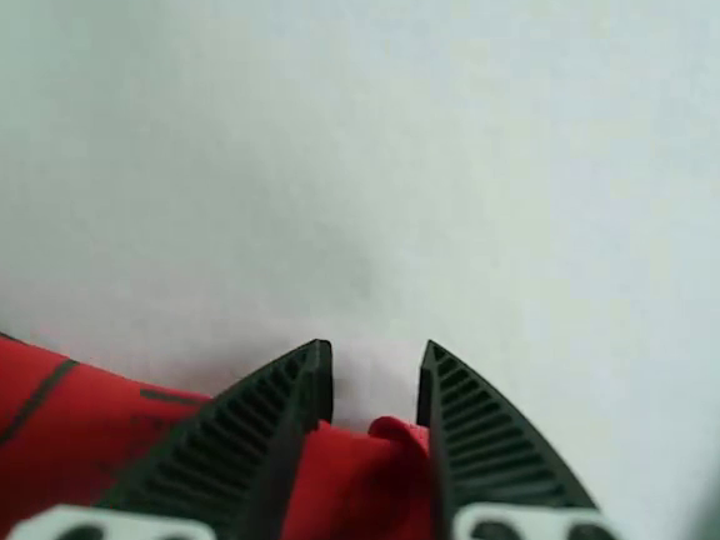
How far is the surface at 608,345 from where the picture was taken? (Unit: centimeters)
Around 15.2cm.

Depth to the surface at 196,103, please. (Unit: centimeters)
Around 15.2cm.

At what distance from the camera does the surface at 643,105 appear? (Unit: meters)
Around 0.155m.

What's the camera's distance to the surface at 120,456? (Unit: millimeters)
Around 132mm.

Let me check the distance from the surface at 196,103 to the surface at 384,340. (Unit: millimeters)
Around 81mm.

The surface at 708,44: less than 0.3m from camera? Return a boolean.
True

